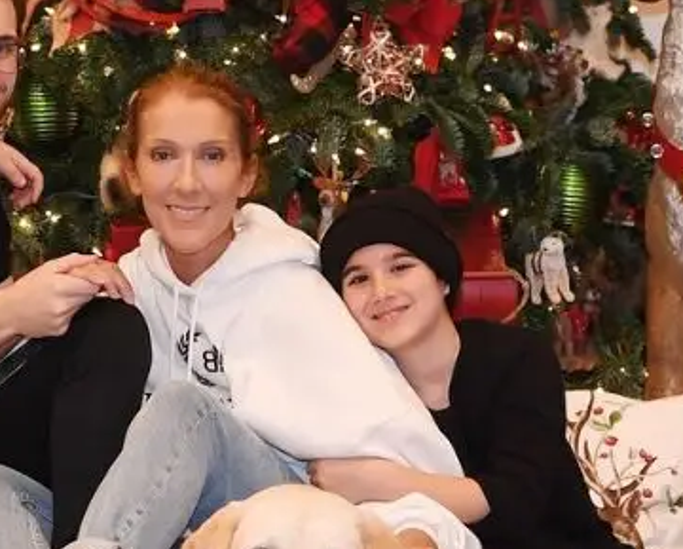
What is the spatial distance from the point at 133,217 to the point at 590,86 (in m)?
1.34

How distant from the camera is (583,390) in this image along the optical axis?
4.77 meters

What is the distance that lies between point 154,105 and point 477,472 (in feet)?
2.80

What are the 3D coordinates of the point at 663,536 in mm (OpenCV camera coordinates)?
(666, 543, 4432)

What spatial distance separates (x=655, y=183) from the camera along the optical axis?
5.13 meters

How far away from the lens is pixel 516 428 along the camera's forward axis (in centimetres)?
366

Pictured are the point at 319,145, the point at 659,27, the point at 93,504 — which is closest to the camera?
the point at 93,504

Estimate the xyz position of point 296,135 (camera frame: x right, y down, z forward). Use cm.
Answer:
(-10, -32, 500)

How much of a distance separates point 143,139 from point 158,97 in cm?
8

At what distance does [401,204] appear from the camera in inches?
148

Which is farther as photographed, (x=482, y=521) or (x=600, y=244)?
(x=600, y=244)

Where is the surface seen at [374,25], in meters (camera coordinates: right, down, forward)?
(0.08, -0.59, 5.07)

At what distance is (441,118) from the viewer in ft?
16.6

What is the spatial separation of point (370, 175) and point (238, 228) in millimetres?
1150

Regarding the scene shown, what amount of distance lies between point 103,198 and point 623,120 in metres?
1.45

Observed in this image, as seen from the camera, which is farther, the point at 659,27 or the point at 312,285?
the point at 659,27

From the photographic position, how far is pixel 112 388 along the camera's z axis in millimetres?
3641

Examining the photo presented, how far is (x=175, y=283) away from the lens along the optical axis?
383 centimetres

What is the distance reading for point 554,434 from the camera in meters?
3.68

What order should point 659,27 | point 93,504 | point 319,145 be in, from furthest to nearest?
point 659,27 > point 319,145 > point 93,504

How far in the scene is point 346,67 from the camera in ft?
16.7

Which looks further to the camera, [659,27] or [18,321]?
[659,27]

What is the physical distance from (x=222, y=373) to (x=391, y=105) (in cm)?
142
